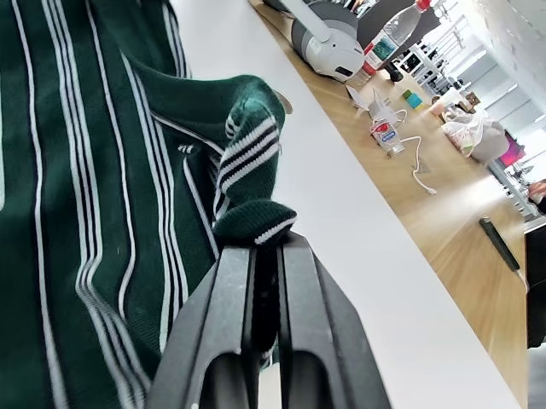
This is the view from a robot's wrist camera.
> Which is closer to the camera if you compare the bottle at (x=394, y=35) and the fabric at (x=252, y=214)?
That would be the fabric.
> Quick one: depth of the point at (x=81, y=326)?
119 millimeters.
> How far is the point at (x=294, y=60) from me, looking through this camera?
The depth is 518 millimeters.
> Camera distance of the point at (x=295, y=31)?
Somewhere near 519 millimeters.
